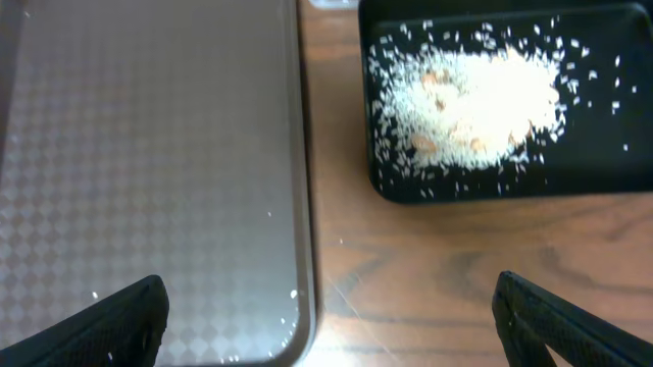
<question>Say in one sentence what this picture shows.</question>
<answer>It shows a wooden surface with a tray holding a pile of small pale grains, a large grey flat item on the left, and loose grains scattered around.</answer>
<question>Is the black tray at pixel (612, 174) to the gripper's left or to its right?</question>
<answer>Right</answer>
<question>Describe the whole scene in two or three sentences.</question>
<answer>A tray with a heap of small rice-like grains and a few tan lumps sits at the upper right of a wooden surface. A large grey tray or mat with rounded corners lies on the left, and grains are scattered over it and over the wood. The tips of a gripper reach in from the two bottom corners.</answer>
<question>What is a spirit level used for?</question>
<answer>Checking whether a surface is level</answer>
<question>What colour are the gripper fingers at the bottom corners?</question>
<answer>Black</answer>
